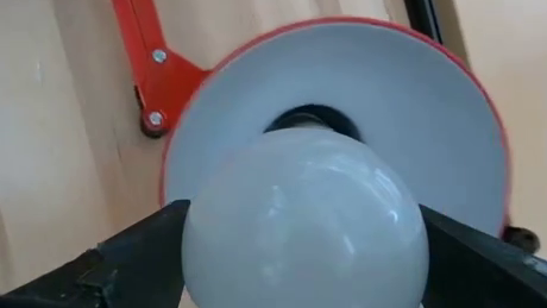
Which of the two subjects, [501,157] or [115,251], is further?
[501,157]

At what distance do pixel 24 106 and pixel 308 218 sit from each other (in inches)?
6.52

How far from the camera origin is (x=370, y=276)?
0.260 ft

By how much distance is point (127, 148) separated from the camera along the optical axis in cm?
20.8

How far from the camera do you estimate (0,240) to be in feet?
0.552

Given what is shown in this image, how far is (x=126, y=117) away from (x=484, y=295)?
0.188m

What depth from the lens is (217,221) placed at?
3.30 inches

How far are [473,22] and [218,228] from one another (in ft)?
1.556

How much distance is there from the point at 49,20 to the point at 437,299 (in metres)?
0.209

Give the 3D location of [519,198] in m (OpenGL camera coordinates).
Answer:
(0.284, -0.051, -0.449)

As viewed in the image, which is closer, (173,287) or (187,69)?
(173,287)

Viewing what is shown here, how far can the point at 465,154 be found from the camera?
0.482 ft

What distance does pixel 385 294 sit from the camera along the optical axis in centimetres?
8.0

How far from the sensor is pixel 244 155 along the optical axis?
0.090m

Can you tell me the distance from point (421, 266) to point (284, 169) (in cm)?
3.8

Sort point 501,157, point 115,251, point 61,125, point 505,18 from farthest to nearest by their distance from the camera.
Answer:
point 505,18
point 61,125
point 501,157
point 115,251

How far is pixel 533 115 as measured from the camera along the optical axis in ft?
1.686

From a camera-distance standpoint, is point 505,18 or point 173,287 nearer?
point 173,287

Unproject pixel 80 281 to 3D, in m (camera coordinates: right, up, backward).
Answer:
(-0.031, -0.021, -0.061)

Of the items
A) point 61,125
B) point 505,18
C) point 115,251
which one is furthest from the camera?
point 505,18

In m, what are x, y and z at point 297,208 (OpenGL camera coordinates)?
(0.005, -0.011, -0.081)

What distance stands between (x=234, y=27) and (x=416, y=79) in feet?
0.506

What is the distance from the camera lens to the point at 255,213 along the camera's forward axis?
8.1cm
